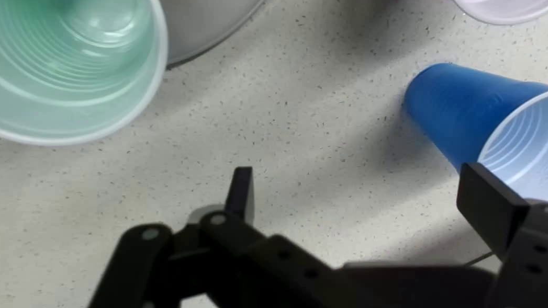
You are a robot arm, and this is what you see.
- relative depth point (401, 24) wrt the blue cup at pixel (456, 110): 39 mm
- the green cup at pixel (51, 58) to the blue cup at pixel (456, 110) dist: 250 mm
- the green cup at pixel (51, 58) depth (from camera): 213 mm
- depth of point (376, 151): 349 mm
- point (79, 83)-point (206, 50) closer to camera: Point (79, 83)
- distance camera to point (42, 216): 324 mm
